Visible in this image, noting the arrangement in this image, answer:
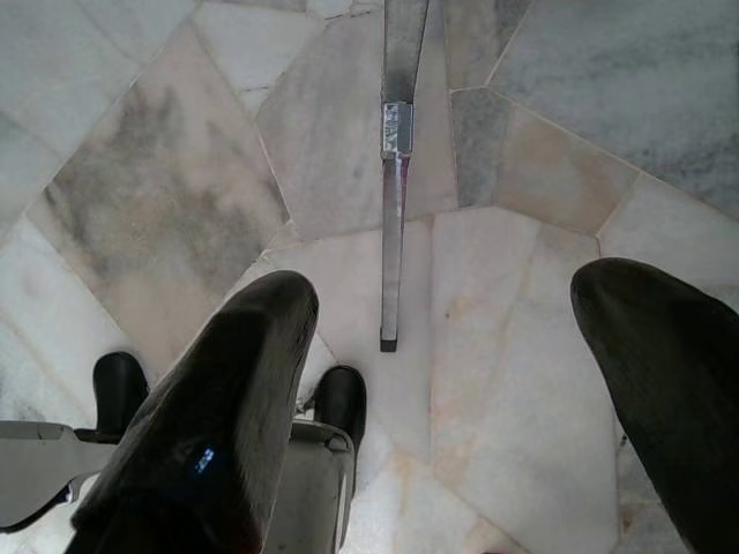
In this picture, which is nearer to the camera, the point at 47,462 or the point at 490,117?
the point at 47,462

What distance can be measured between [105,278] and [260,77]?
0.361 meters

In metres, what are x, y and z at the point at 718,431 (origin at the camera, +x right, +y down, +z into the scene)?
(0.049, 0.022, 0.065)

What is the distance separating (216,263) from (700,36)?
0.753 metres

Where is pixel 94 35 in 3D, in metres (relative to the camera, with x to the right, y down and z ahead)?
(-0.402, -0.351, 0.679)

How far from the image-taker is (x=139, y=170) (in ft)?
2.192

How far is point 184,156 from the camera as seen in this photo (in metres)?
0.667

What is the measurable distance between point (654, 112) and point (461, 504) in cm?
60.8

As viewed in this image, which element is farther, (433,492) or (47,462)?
(433,492)

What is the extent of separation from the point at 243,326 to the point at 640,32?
792 millimetres

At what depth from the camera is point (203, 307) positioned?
0.657 metres

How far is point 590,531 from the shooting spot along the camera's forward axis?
2.056 feet

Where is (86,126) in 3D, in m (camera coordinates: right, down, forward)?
(-0.411, -0.215, 0.674)

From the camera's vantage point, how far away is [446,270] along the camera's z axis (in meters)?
0.650

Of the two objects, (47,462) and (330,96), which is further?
(330,96)

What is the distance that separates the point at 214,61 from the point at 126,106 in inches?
5.62

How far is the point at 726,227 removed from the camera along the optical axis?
645 millimetres

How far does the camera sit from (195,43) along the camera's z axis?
67.2 centimetres

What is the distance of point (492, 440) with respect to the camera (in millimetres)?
637

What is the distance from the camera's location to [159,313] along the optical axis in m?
0.658

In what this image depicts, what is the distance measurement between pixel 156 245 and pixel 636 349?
68.2 cm
